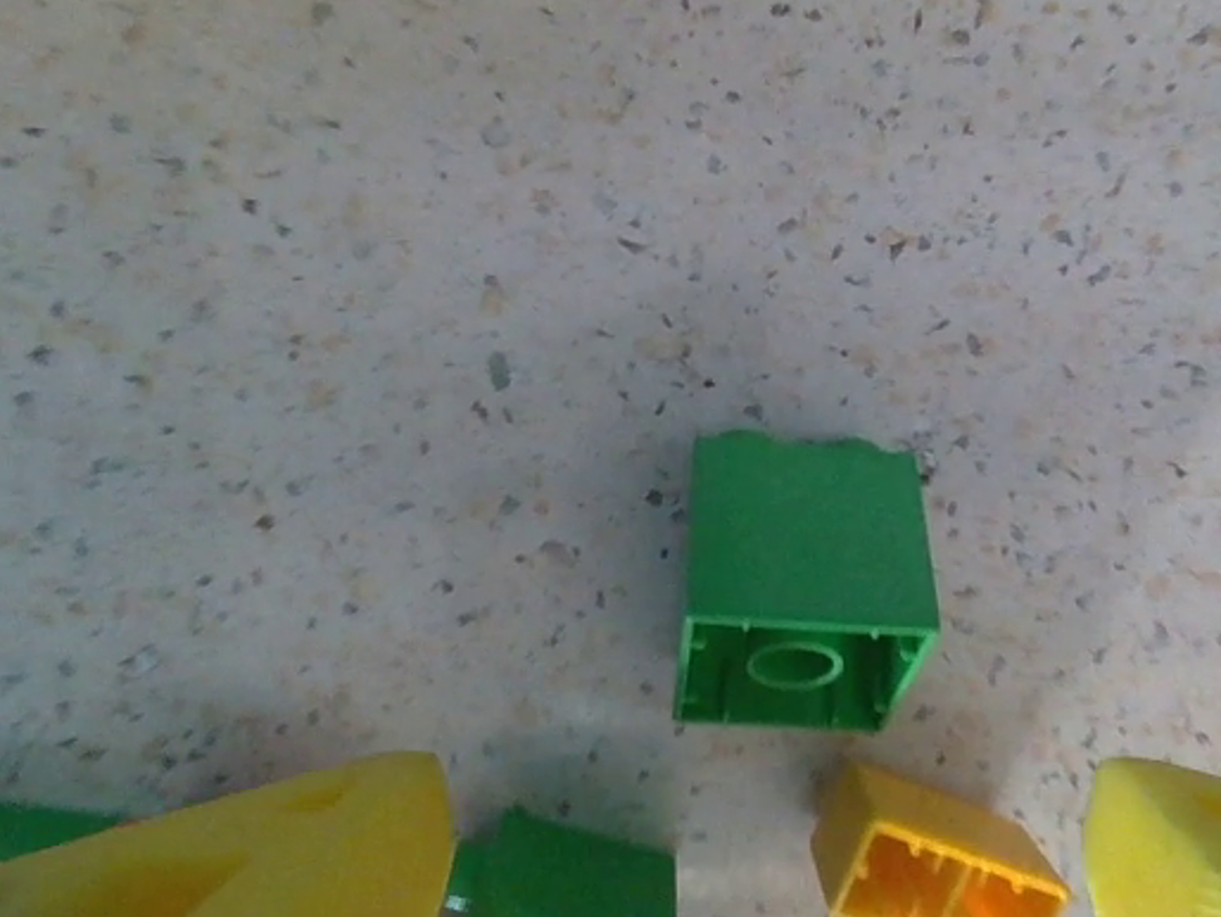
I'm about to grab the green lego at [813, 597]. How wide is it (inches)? about 1.2 in
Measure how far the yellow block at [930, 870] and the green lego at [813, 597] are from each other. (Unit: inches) about 1.8 in
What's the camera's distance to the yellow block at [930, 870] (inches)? about 5.1 in
